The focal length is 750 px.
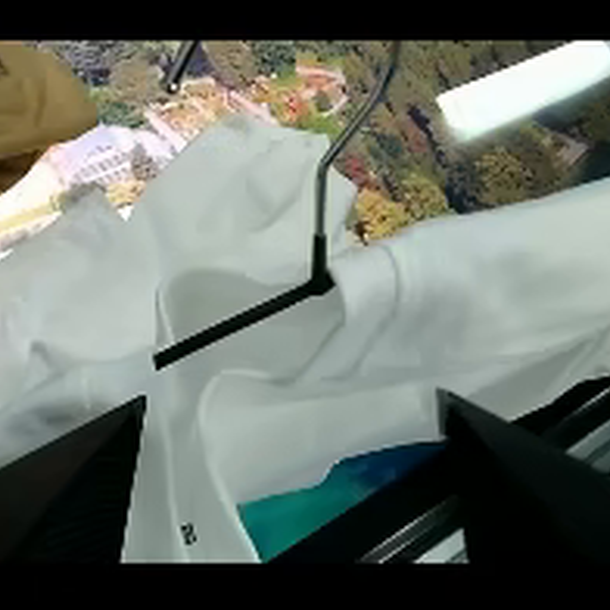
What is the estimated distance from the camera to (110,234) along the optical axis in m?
0.58

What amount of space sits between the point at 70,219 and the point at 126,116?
0.12m

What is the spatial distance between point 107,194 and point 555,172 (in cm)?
44.9

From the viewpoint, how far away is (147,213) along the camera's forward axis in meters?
0.60

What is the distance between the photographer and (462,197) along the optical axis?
28.51 inches

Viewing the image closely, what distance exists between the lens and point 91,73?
64.4 cm

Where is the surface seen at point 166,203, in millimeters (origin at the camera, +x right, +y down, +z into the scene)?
(-113, -83, 608)

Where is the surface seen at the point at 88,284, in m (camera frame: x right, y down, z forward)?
(-0.163, -0.015, 0.558)

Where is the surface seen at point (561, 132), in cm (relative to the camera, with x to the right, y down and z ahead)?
(26.7, -18.0, 79.4)

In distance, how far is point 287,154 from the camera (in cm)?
65.7

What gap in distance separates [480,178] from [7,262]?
0.45 m

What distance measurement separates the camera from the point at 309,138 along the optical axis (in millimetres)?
672

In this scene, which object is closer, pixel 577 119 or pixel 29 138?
pixel 29 138

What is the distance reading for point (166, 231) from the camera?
597 mm

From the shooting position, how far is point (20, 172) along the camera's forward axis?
23.36 inches

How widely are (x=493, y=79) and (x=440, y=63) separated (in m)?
0.06

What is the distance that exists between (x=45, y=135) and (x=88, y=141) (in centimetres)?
4.1

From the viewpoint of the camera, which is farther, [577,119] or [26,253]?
[577,119]

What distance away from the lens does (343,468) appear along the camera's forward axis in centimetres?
60.3

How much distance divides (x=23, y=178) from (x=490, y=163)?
1.444 ft
